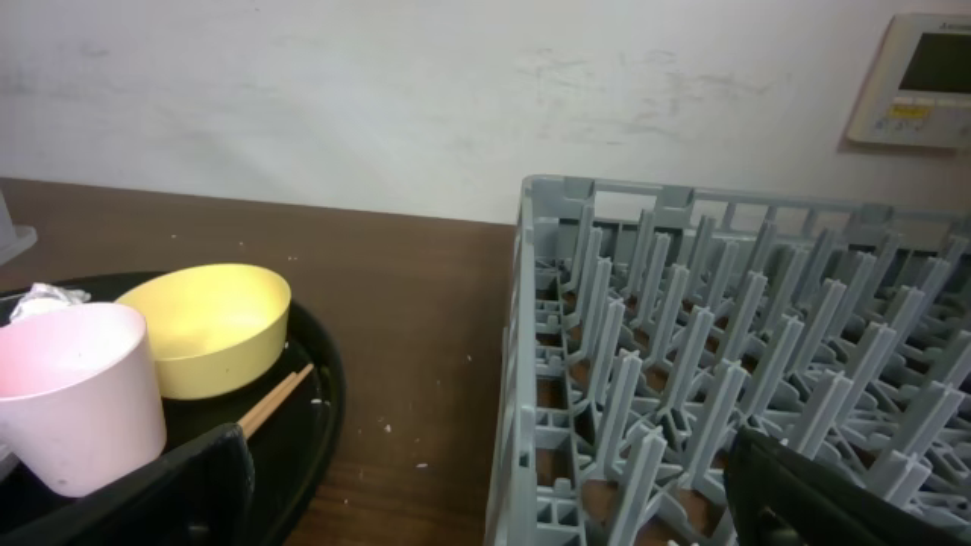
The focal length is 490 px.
**Question:** left shift needed to align gripper with the yellow bowl at (213,328)?
(1) Yes
(2) No
**Answer:** 1

**Question:** How far must the jaws travel forward to reach the level of the yellow bowl at (213,328)?
(1) 384 mm
(2) 266 mm
(3) 185 mm
(4) 128 mm
**Answer:** 2

